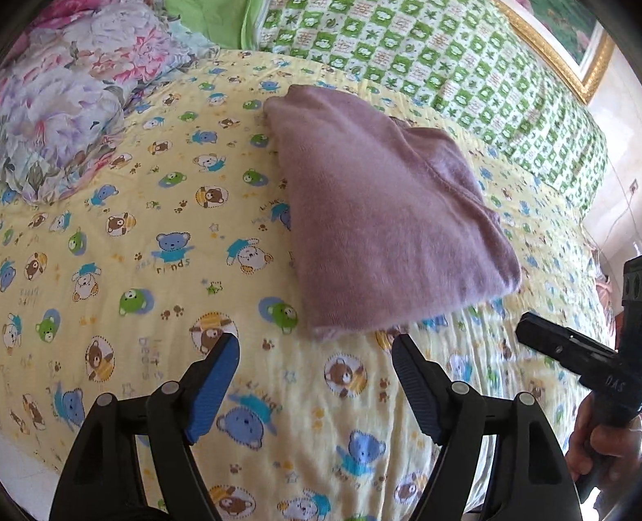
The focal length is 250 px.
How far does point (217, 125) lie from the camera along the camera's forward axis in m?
0.269

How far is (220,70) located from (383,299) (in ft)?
1.478

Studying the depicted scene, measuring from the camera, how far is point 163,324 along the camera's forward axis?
138mm

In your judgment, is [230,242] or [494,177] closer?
[230,242]

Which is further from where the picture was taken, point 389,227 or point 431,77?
point 431,77

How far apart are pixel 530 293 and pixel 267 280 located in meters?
0.370

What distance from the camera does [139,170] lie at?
204 mm

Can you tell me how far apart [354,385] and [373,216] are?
0.114 meters

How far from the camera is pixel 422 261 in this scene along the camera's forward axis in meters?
0.171

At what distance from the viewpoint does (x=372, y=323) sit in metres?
0.146

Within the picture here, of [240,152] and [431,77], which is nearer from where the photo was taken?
[240,152]

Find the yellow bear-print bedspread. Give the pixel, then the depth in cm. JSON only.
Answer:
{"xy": [157, 249], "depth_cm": 16.6}

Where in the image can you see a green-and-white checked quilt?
[464, 61]

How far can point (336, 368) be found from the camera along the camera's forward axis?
158mm

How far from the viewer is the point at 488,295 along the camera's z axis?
193 mm

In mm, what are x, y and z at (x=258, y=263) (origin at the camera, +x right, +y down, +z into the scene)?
(-48, 2, 189)

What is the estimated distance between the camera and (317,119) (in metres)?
0.220

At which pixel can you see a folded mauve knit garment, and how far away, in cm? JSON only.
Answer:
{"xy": [386, 208], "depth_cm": 16.9}

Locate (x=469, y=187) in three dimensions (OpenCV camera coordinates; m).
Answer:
(0.178, -0.090, 0.256)

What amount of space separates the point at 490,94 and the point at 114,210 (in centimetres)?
70.1
